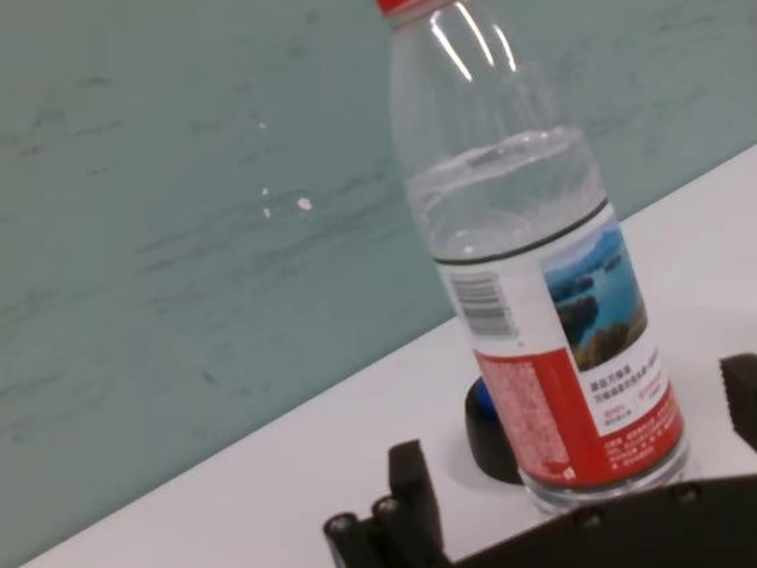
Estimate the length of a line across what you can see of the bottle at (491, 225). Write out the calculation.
Actual span ≈ 6.1 cm
Endpoints: (429, 249), (602, 184)
Span in pixels = √((602 − 429)² + (249 − 184)²) = 185 px
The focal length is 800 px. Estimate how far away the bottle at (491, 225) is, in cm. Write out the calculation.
Distance = focal length × actual span / span in pixels = 800 × 6.1 / 185 = 26.4 cm
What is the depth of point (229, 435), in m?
0.53
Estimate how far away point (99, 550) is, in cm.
46.5
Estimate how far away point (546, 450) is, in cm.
28.2
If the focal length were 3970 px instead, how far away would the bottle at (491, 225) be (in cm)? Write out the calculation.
Distance = focal length × actual span / span in pixels = 3970 × 6.1 / 185 = 130.9 cm
